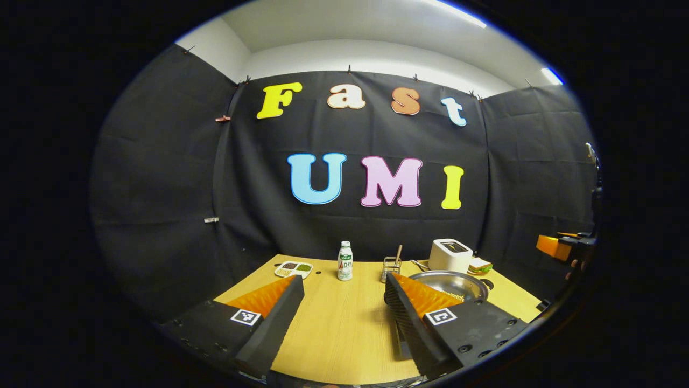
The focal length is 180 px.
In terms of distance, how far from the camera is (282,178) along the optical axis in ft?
3.09

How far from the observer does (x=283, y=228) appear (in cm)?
92.1

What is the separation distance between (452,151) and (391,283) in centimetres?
110.2

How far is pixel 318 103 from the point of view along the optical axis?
37.15 inches

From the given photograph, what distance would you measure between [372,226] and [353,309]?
22.32 inches

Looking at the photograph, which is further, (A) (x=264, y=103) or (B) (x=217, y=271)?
(A) (x=264, y=103)

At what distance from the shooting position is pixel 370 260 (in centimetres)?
95.5

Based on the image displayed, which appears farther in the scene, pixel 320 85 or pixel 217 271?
pixel 320 85

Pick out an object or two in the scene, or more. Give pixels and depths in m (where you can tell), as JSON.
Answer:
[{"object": "light wooden table", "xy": [339, 328]}, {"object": "small sectioned dish", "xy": [293, 268], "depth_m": 0.714}, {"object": "wire basket", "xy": [391, 268]}, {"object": "pot", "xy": [451, 284], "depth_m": 0.439}, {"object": "white drink bottle", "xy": [344, 261], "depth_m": 0.656}]

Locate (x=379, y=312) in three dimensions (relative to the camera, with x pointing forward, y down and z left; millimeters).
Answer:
(429, 420, -116)

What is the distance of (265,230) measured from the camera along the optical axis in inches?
36.31

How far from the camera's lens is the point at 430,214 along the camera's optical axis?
0.92 meters

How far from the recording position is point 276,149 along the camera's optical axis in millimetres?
947

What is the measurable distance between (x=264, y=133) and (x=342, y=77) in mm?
710

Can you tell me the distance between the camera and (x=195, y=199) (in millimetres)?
751

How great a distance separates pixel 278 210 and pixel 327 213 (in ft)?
0.92

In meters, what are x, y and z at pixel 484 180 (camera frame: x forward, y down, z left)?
(0.888, -0.128, -0.970)

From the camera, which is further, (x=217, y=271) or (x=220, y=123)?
(x=220, y=123)
